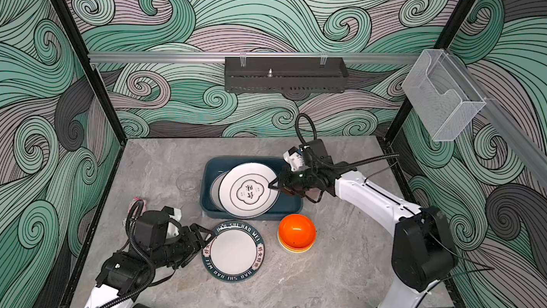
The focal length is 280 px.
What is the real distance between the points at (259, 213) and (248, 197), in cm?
8.0
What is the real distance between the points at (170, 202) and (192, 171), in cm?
16.1
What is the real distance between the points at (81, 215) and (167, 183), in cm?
30.7
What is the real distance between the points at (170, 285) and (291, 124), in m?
0.800
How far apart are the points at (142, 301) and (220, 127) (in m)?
0.727
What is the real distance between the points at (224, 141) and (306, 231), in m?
0.569
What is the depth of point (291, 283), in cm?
84.7
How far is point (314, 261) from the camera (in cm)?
89.1
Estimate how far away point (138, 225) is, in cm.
56.5
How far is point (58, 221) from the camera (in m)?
0.858
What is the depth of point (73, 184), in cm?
93.7
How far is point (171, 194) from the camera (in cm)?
106.1
